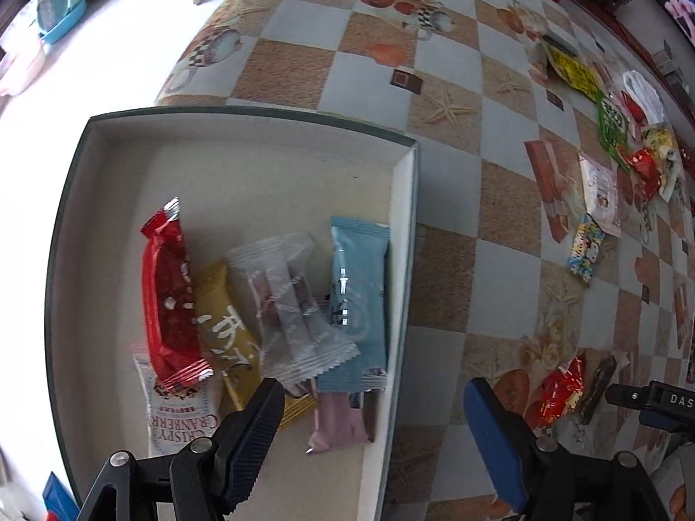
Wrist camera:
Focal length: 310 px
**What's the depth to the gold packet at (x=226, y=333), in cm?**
approximately 14.3 centimetres

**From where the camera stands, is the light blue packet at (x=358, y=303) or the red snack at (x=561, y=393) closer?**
the light blue packet

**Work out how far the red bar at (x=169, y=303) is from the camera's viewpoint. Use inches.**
approximately 4.9 inches

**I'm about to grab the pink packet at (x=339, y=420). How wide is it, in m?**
approximately 0.028 metres

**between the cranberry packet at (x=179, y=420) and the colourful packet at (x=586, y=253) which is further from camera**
the colourful packet

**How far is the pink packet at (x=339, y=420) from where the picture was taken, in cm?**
approximately 16.4 centimetres

